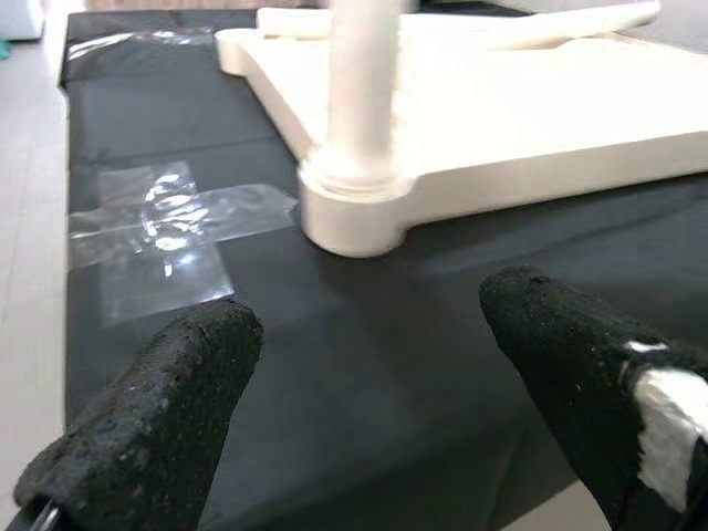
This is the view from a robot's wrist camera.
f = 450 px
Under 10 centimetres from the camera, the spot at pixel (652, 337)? yes
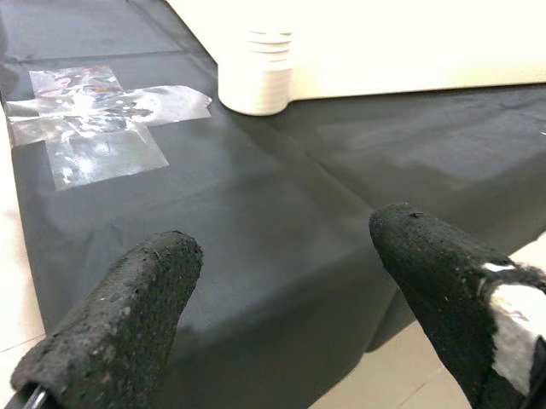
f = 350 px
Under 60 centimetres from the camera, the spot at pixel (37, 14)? yes
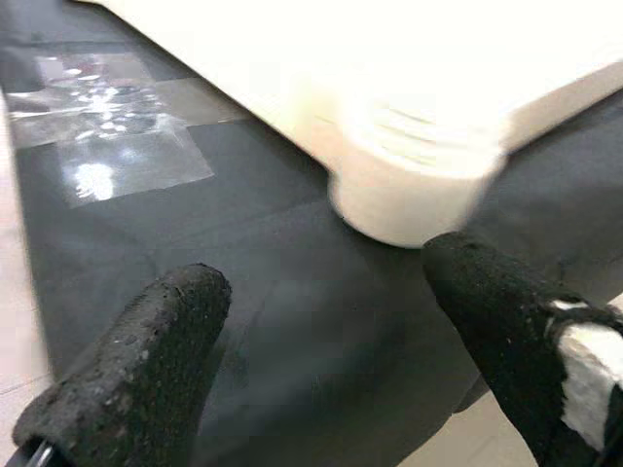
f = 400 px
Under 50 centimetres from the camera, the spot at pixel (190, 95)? yes
